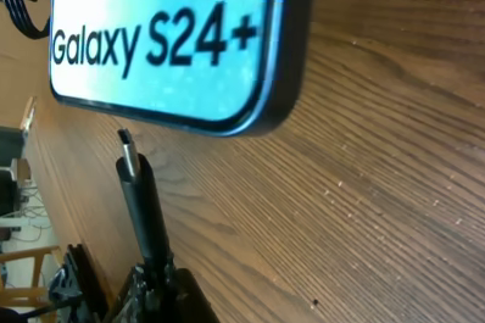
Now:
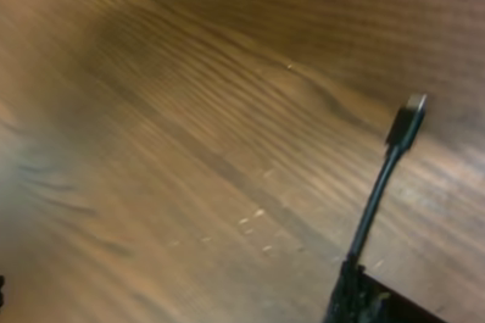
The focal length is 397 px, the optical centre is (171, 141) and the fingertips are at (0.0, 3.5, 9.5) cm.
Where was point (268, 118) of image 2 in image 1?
[341, 96]
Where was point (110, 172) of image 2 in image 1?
[213, 162]
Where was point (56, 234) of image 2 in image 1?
[177, 220]
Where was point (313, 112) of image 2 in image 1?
[381, 83]
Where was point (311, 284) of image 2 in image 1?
[392, 245]
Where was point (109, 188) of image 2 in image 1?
[213, 176]
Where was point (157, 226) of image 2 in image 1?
[255, 204]
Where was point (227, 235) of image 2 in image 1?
[314, 207]
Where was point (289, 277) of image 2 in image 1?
[372, 240]
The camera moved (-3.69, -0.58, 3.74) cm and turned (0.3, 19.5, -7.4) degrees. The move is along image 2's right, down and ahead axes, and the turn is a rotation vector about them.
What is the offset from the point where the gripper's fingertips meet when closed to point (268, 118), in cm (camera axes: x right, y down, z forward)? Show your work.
In image 1: (341, 96)
Lens distortion: small
Corrected for the turn = (341, 96) rotated by (-0.3, -19.5, 7.4) degrees = (201, 114)
Shift in x = 201 − 268 = -67 px
Pixels from centre = 201 − 171 = 30 px
Depth = (focal length × move right − pixels from centre × move ahead) ÷ shift = (397 × (-3.69) − 30 × 3.74) ÷ (-67) = (-1464.93 − 112.2) ÷ (-67) = -1577.13 ÷ (-67) = 23.5 cm
Right of the camera = (x − centre x) × depth ÷ focal length = (268 − 171) × 23.5 ÷ 397 = 5.7 cm
Down from the camera = (y − centre y) × depth ÷ focal length = (118 − 141) × 23.5 ÷ 397 = -1.4 cm
Offset = (right, down, depth) − fingertips = (5.7, -1.4, 23.5) − (0.0, 3.5, 9.5) = (5.7, -4.9, 14.0) cm
Is that point where the fingertips would close? no
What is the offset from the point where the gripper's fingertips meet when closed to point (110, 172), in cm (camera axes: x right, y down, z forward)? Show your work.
In image 1: (213, 162)
Lens distortion: small
Corrected for the turn = (213, 162) rotated by (-0.3, -19.5, 7.4) degrees = (73, 161)
Shift in x = 73 − 110 = -37 px
Pixels from centre = 73 − 171 = -98 px
Depth = (focal length × move right − pixels from centre × move ahead) ÷ shift = (397 × (-3.69) − (-98) × 3.74) ÷ (-37) = (-1464.93 − (-366.52)) ÷ (-37) = -1098.41 ÷ (-37) = 29.7 cm
Right of the camera = (x − centre x) × depth ÷ focal length = (110 − 171) × 29.7 ÷ 397 = -4.6 cm
Down from the camera = (y − centre y) × depth ÷ focal length = (172 − 141) × 29.7 ÷ 397 = 2.3 cm
Offset = (right, down, depth) − fingertips = (-4.6, 2.3, 29.7) − (0.0, 3.5, 9.5) = (-4.6, -1.2, 20.2) cm
Is that point where the fingertips would close? no
